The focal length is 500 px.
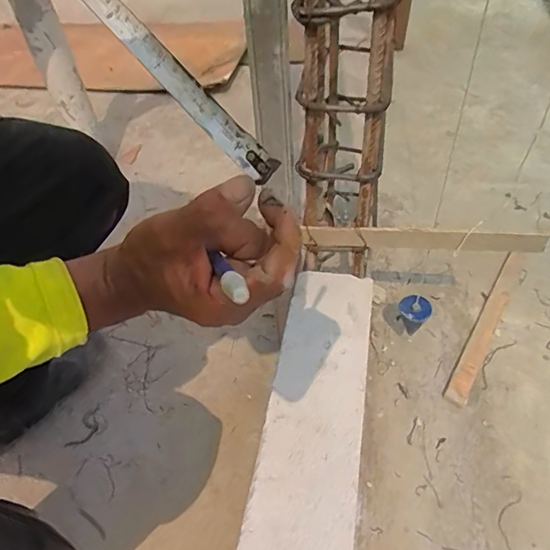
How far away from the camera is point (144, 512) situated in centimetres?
69.1

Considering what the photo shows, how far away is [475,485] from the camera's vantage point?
2.217 ft

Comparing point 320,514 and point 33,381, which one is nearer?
point 320,514

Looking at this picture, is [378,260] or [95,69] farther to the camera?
[95,69]

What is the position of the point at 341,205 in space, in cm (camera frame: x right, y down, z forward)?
(13.7, -14.3, 101.8)

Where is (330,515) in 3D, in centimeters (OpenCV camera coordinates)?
(5.0, 21.5, 44.2)

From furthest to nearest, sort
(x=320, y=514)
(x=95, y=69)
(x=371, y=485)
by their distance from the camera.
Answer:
(x=95, y=69)
(x=371, y=485)
(x=320, y=514)

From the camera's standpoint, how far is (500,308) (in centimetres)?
87.4

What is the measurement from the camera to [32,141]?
1.678 feet

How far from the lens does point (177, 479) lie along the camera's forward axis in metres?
0.72

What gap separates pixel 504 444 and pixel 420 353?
18.3cm

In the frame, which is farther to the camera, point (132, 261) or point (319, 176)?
point (319, 176)

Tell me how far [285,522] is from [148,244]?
298mm

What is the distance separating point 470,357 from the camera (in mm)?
807

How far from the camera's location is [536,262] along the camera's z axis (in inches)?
37.61

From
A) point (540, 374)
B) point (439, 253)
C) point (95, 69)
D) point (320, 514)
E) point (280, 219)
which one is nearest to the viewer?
point (280, 219)

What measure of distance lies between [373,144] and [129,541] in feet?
1.94

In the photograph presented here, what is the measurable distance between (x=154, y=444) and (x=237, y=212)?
1.932 ft

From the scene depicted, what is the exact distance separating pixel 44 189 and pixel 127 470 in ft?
1.42

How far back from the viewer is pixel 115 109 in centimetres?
151.4

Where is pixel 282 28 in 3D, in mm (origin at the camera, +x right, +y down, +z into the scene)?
(6, -214, 430)

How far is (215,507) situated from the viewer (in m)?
0.65

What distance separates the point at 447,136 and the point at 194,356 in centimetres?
86.8
